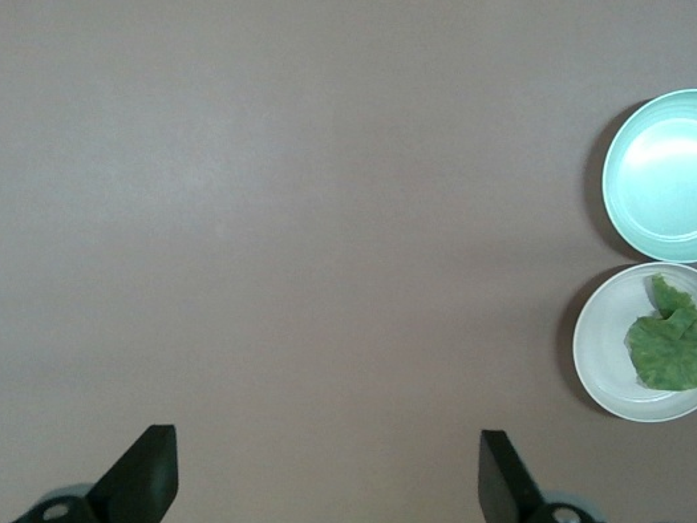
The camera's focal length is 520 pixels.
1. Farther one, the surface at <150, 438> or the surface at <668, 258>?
the surface at <668, 258>
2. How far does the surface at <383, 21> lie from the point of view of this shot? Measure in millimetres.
590 millimeters
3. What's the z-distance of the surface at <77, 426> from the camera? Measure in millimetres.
668 millimeters
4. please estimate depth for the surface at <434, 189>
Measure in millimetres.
613 millimeters
